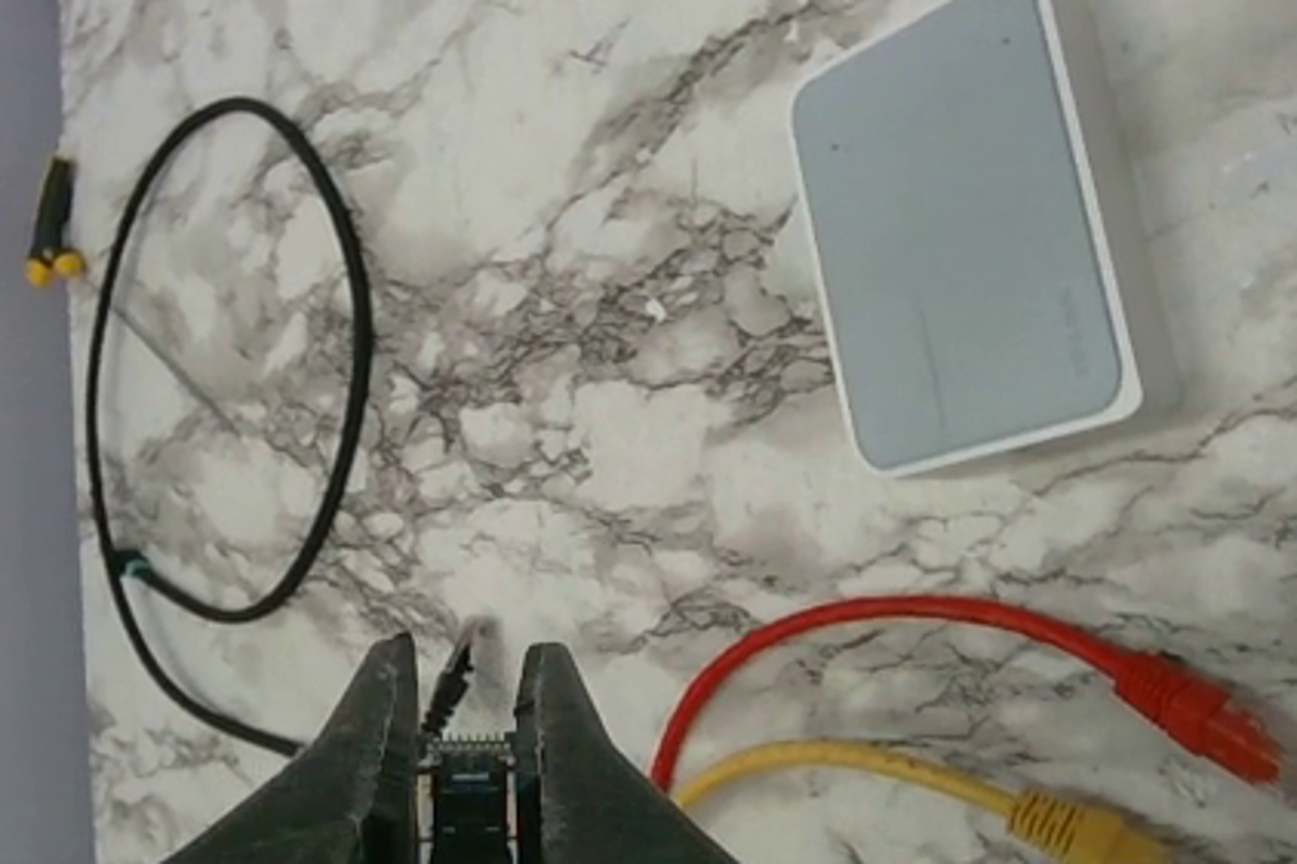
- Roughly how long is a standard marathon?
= About 42 kilometres
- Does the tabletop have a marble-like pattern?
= Yes, it does.
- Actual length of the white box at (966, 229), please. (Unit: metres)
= 0.101
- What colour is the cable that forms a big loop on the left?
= Black
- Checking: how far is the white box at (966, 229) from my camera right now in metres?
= 0.268
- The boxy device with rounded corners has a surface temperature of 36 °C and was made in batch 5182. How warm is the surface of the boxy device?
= The boxy device's surface is at 36 °C.
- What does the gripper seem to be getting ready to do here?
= It seems to be getting ready to handle cables, perhaps to plug one into a device.
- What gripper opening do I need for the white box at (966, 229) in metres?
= 0.071
